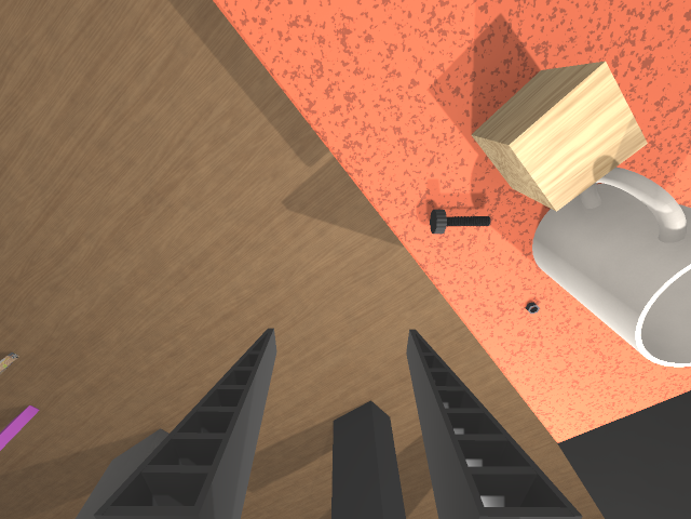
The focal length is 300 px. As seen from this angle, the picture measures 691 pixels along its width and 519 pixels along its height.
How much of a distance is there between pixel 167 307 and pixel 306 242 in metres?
0.657

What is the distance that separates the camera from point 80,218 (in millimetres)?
1079

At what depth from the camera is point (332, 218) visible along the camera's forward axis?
1.095m

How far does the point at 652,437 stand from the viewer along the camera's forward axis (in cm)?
46.4

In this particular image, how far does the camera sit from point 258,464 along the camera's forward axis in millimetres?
1798

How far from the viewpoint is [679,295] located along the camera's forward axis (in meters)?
0.213

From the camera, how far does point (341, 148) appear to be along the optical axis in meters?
0.219

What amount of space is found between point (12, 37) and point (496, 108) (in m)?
1.296

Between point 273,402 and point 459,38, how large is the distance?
1.668 m

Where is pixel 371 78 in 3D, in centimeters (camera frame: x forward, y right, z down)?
(19.9, 1.7, -11.8)

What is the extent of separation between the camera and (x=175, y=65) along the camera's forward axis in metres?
0.871

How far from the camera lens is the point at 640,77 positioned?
0.202 meters

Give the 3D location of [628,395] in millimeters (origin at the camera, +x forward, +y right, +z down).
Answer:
(349, 325, 155)

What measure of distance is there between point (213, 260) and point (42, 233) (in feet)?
1.972

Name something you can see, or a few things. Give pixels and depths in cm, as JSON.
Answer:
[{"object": "bolt", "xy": [442, 221], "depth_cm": 22.8}, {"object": "nut", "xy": [533, 309], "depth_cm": 28.7}, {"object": "block", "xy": [561, 133], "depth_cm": 16.6}, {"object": "mug", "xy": [625, 262], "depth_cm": 17.6}]

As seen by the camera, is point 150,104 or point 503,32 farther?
point 150,104

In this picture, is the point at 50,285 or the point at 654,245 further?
the point at 50,285

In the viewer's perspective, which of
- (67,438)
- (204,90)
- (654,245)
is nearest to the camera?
(654,245)
